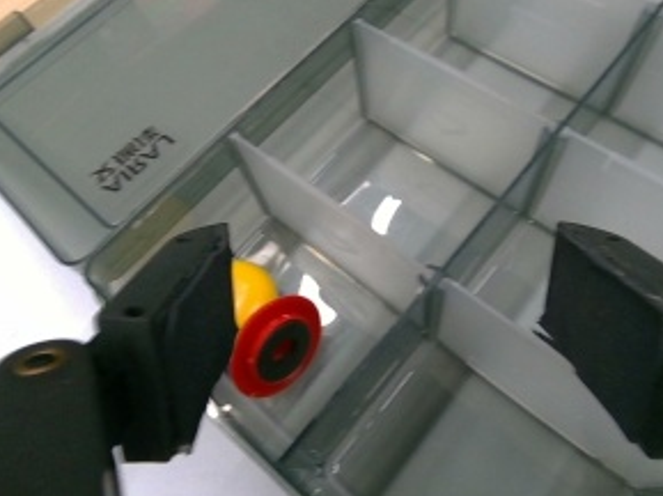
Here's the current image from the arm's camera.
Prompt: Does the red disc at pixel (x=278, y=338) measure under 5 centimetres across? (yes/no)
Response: yes

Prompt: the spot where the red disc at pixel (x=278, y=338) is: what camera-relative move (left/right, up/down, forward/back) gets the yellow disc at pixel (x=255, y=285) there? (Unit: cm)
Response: 0.8 centimetres right; 1.2 centimetres down; 1.3 centimetres back

